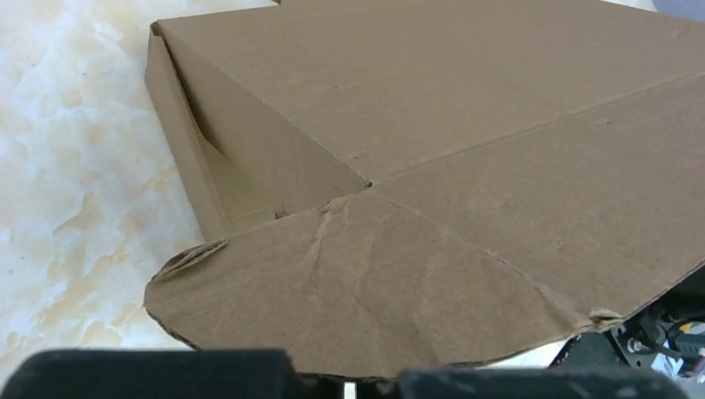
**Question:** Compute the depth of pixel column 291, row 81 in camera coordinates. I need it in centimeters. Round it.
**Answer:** 17 cm.

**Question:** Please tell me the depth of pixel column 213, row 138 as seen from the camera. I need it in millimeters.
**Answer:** 217 mm.

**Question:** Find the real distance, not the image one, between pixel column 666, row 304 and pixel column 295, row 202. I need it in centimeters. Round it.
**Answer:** 47 cm.

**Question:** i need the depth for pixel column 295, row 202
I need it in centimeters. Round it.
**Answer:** 16 cm.

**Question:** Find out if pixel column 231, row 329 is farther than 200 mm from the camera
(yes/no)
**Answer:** No.

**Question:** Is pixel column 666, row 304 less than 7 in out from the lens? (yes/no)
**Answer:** No.

